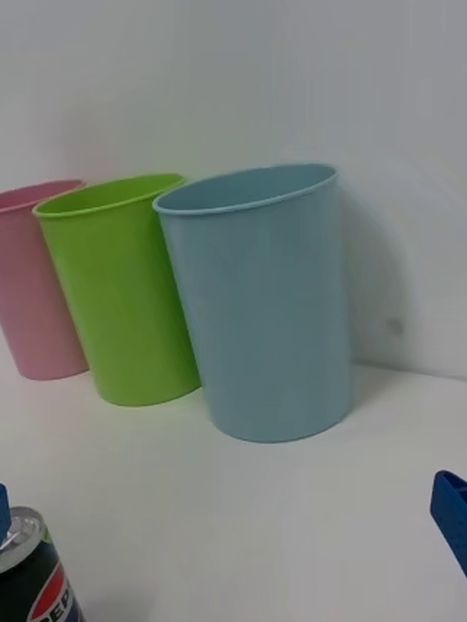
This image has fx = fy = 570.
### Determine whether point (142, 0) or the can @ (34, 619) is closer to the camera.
the can @ (34, 619)

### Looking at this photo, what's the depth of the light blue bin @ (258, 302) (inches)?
18.4 inches

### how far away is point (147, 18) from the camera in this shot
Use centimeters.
60.6 centimeters

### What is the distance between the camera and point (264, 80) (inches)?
22.2 inches

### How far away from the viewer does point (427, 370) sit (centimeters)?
59.3 centimeters

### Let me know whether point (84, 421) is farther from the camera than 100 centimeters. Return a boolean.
false

